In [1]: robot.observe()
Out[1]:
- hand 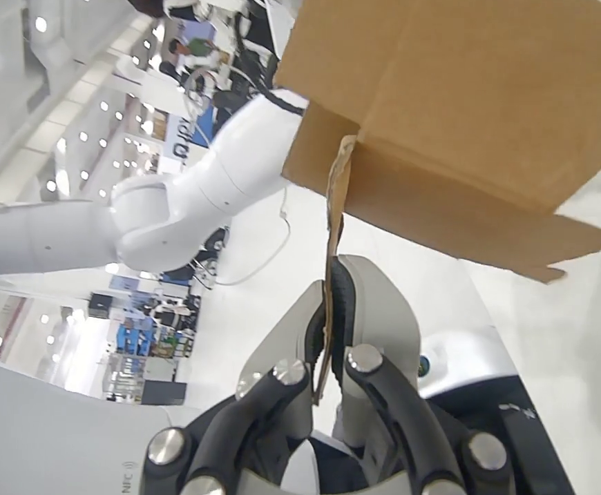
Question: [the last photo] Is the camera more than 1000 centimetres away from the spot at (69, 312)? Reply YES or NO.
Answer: NO

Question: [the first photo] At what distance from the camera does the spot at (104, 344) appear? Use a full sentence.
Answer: The spot at (104, 344) appears at a camera distance of 547 centimetres.

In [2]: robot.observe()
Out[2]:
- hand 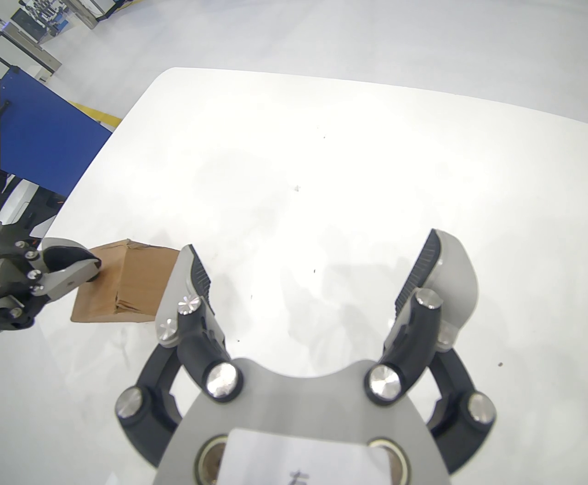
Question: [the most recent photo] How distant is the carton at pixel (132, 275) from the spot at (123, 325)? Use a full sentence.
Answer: The distance of the spot at (123, 325) from the carton at pixel (132, 275) is about 14 centimetres.

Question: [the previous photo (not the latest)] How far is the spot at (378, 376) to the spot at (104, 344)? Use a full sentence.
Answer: The real-world distance between the spot at (378, 376) and the spot at (104, 344) is approximately 650 centimetres.

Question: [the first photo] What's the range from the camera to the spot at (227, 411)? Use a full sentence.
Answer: From where the picture was taken, the spot at (227, 411) is about 8 centimetres away.

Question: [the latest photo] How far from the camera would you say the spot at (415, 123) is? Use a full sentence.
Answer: In camera coordinates, the spot at (415, 123) has a depth of 26 centimetres.

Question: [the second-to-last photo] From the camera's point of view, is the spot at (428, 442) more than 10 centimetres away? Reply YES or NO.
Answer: NO

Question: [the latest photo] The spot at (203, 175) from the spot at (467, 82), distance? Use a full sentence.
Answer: The real-world distance between the spot at (203, 175) and the spot at (467, 82) is approximately 130 centimetres.

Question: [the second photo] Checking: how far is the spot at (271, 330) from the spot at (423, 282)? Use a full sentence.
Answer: The spot at (271, 330) and the spot at (423, 282) sit about 18 centimetres from each other.

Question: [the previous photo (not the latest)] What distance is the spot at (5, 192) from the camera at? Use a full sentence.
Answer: Relative to the camera, the spot at (5, 192) sits at a depth of 459 centimetres.

